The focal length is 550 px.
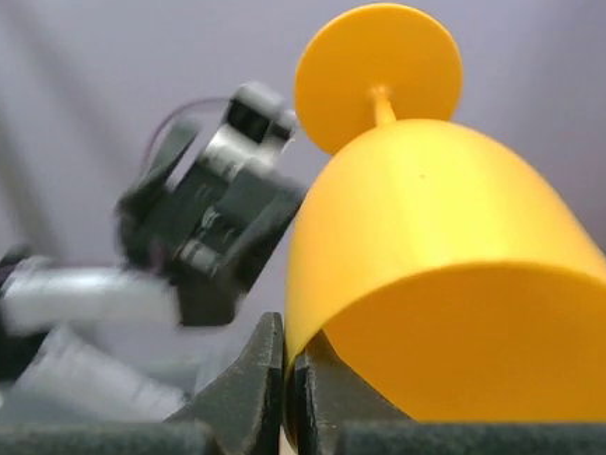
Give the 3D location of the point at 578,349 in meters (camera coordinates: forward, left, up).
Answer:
(0.144, -0.073, -0.032)

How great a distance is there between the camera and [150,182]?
16.78 inches

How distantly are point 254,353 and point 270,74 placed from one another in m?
0.688

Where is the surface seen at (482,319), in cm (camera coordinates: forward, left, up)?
(16.2, -5.3, -2.8)

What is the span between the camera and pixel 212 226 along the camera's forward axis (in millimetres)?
442

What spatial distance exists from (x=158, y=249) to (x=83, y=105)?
433 millimetres

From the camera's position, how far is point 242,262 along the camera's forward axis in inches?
16.96

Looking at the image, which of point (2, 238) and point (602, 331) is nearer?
point (602, 331)

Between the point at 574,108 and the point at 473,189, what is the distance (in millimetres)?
762

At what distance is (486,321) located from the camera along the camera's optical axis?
16.2cm

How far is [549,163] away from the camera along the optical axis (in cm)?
82.6

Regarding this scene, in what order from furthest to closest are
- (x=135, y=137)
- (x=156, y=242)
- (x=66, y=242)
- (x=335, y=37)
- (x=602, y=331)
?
(x=66, y=242)
(x=135, y=137)
(x=156, y=242)
(x=335, y=37)
(x=602, y=331)

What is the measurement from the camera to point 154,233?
43.4 centimetres

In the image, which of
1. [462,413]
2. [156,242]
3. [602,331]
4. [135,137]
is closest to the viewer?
[602,331]

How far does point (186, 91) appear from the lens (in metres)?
0.766

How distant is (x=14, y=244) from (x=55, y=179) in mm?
157

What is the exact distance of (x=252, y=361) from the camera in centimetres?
10.3

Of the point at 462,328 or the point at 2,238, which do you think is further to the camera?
the point at 2,238

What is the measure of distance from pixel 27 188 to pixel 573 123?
816 millimetres

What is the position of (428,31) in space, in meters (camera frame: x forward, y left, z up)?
(0.229, -0.051, 0.079)

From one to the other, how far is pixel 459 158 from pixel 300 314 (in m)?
0.056

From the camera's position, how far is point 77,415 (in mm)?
642

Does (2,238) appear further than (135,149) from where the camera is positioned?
Yes
